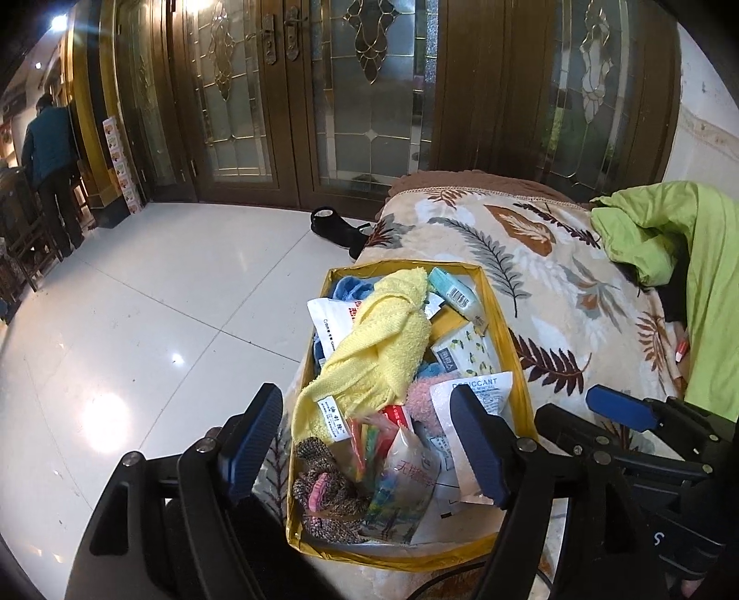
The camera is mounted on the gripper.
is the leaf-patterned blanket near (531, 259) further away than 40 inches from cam No.
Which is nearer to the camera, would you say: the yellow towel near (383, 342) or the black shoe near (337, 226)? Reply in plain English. Comparing the yellow towel near (383, 342) and the black shoe near (337, 226), the smaller distance from the camera belongs to the yellow towel.
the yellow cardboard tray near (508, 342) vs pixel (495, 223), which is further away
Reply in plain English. Comparing the yellow cardboard tray near (508, 342) with pixel (495, 223), the object at greater depth is pixel (495, 223).
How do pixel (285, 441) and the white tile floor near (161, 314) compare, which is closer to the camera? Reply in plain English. Checking pixel (285, 441) against the white tile floor near (161, 314), the one with less depth is pixel (285, 441).
